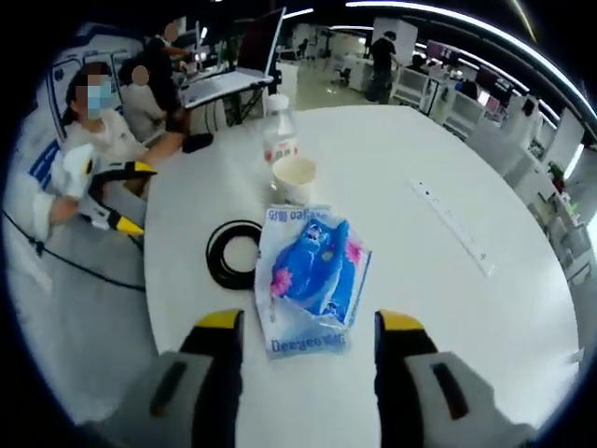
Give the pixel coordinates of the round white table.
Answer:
(522, 309)

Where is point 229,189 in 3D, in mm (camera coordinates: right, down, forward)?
(-155, -75, 371)

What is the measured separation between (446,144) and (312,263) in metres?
0.745

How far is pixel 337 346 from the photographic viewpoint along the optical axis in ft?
0.657

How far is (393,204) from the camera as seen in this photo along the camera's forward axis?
36.2 cm

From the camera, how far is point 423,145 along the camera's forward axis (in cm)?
54.1

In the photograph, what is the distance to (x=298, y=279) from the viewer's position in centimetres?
23.1

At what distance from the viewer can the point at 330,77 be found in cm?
365.9

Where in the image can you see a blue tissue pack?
[314, 271]

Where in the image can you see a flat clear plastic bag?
(280, 322)

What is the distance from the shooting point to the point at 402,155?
47.9cm

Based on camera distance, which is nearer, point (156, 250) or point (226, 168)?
point (156, 250)

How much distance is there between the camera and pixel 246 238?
1.001 ft

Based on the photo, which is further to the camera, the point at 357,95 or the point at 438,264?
the point at 357,95

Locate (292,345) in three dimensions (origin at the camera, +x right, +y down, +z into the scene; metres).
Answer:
(-0.016, 0.132, 0.188)

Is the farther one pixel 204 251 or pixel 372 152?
pixel 372 152

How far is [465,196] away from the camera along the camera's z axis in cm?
40.1

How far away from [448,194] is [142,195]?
79.8cm

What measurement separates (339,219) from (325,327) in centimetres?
16.1

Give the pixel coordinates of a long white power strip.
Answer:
(451, 226)

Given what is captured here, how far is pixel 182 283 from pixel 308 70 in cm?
558.9
